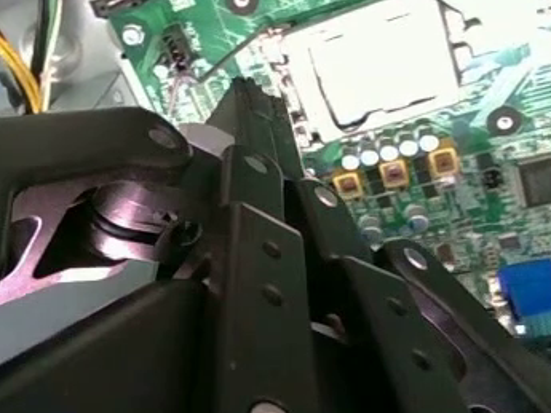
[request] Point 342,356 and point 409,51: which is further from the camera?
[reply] point 409,51
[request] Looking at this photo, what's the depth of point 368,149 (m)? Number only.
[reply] 0.247
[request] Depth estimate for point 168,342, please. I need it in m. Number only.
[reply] 0.078
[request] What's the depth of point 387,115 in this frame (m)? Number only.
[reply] 0.237
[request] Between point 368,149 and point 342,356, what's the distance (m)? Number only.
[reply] 0.162
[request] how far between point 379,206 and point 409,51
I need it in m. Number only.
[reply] 0.070
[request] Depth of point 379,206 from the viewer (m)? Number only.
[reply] 0.268
